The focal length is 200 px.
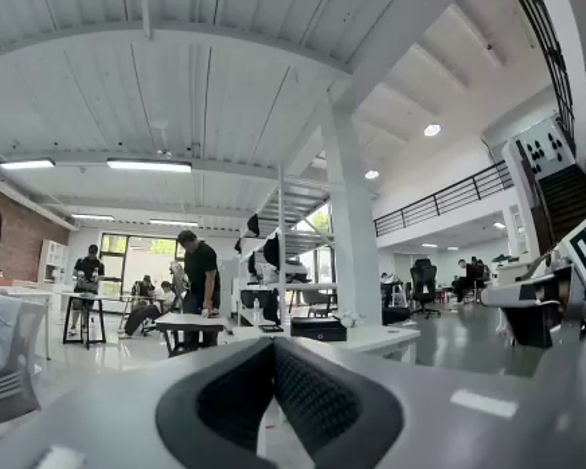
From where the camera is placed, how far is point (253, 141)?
105.26 inches

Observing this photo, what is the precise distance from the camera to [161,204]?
415.4 cm

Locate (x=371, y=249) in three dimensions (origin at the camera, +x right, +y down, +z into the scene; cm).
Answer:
(60.5, 11.1, 152.3)

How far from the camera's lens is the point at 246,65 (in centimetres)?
157.7

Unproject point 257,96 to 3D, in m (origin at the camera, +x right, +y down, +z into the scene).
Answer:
(-0.361, -1.519, 1.959)

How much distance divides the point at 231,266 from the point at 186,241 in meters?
3.803

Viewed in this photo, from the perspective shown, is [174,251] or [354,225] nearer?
[354,225]

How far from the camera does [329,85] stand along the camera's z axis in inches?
74.02

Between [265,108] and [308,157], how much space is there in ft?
2.914

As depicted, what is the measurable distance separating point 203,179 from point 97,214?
3.018m

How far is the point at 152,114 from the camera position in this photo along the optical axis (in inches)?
75.13

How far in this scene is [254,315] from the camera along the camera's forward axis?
7.812ft

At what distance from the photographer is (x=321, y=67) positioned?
1487 millimetres

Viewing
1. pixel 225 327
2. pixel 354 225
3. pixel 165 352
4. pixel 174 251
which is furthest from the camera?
pixel 174 251

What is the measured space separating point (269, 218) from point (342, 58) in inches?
75.60

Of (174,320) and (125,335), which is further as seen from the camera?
(125,335)

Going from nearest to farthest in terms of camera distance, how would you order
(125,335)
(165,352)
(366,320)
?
(366,320) → (165,352) → (125,335)

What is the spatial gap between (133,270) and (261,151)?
167.30 inches

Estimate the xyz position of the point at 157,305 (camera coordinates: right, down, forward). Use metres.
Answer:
(-2.650, 1.418, 3.382)

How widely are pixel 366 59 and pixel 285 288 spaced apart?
6.519 feet

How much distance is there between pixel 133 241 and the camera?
13.991ft

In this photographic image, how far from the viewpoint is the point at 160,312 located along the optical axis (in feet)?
10.904

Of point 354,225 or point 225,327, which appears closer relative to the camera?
point 354,225
